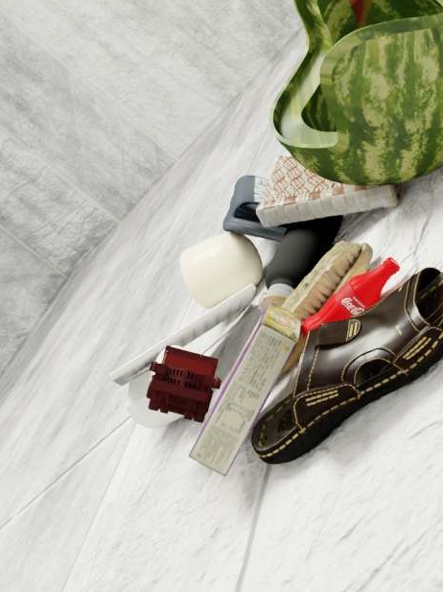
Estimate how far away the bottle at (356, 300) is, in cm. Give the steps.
Edges: (302, 332), (398, 264)
Physical size ≈ 11.8 cm
Apparent size = √((398 - 302)² + (332 - 264)²) = 118 px
Focal length ≈ 880 px
Depth = focal length × physical size / apparent size = 880 × 11.8 / 118 = 88.0 cm
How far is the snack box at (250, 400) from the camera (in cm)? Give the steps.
Edges: (288, 312), (204, 466)
Physical size ≈ 17.2 cm
Apparent size = √((288 - 204)² + (466 - 312)²) = 175 px
Depth = focal length × physical size / apparent size = 880 × 17.2 / 175 = 86.5 cm
